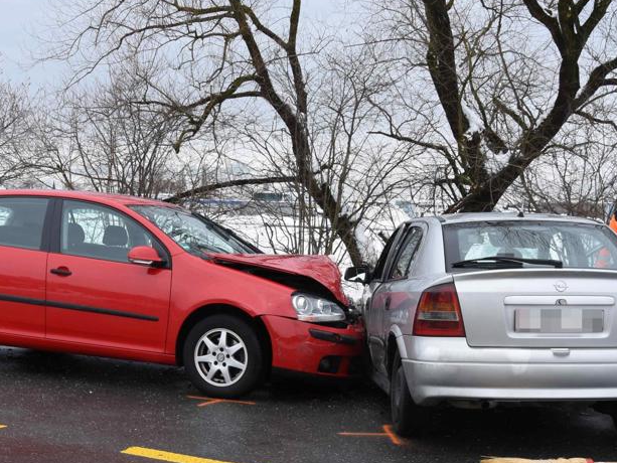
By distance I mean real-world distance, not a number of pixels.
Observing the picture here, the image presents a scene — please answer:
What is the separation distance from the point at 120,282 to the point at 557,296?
3276 millimetres

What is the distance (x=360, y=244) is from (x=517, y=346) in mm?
9919

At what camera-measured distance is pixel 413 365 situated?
5.20m

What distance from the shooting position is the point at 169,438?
5438 mm

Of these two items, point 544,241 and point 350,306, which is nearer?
point 544,241

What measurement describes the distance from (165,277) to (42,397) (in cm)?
129

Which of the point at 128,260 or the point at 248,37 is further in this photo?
the point at 248,37

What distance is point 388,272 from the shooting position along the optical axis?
6.87 meters

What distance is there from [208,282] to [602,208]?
9.19 metres

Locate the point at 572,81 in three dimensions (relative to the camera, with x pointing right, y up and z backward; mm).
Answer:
(4391, 2513, -15501)

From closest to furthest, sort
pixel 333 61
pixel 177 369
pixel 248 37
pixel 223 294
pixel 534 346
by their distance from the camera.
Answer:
pixel 534 346 < pixel 223 294 < pixel 177 369 < pixel 333 61 < pixel 248 37

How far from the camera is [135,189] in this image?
55.4 feet

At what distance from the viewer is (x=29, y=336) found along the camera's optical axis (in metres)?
7.07

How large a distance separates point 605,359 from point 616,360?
7cm

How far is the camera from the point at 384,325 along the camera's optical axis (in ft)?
19.9

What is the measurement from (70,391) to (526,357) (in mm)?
3550

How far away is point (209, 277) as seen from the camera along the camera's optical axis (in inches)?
260

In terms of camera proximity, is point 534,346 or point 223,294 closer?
point 534,346

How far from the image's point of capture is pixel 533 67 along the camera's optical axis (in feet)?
48.9

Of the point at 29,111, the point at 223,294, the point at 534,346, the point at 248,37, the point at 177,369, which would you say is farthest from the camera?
the point at 29,111

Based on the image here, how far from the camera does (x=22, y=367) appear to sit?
7704 millimetres

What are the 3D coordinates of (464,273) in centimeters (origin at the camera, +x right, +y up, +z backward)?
(90, -24, -530)

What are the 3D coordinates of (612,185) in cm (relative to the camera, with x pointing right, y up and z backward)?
(461, 69, -1413)
